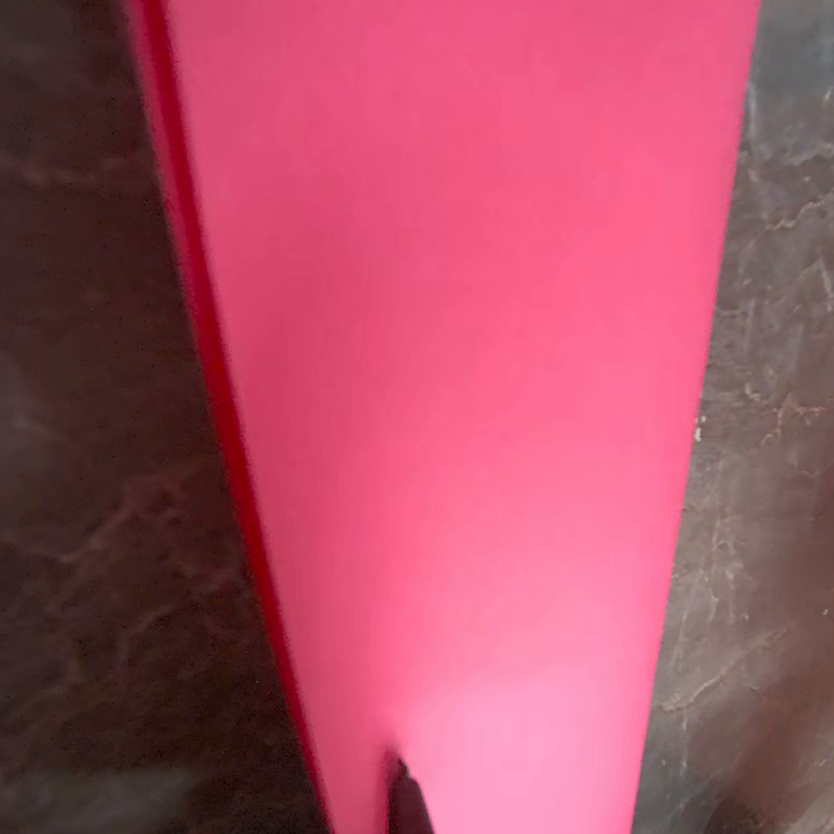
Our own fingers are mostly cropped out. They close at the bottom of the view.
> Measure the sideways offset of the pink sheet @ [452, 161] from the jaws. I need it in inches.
0.3 to the right
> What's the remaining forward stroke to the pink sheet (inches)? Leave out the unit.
0.6
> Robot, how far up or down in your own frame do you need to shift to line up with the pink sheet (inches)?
3.5 up
